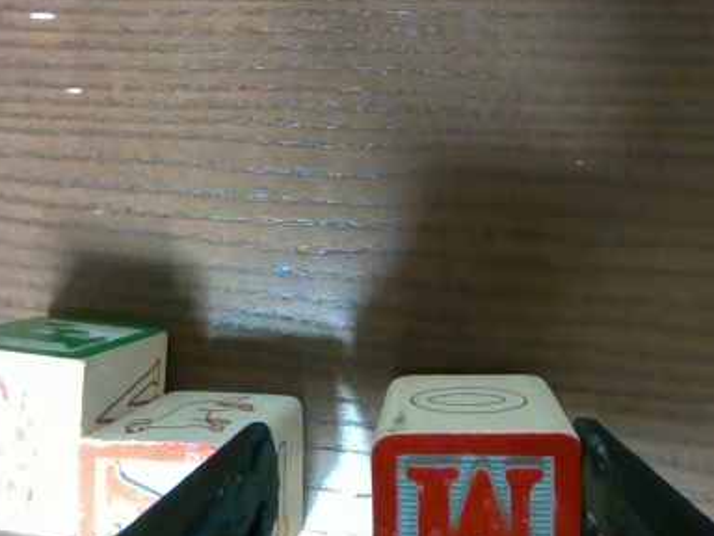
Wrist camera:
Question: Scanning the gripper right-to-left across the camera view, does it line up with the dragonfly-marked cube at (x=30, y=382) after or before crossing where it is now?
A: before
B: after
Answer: B

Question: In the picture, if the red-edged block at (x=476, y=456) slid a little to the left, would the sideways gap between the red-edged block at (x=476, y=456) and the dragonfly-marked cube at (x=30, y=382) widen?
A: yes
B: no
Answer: B

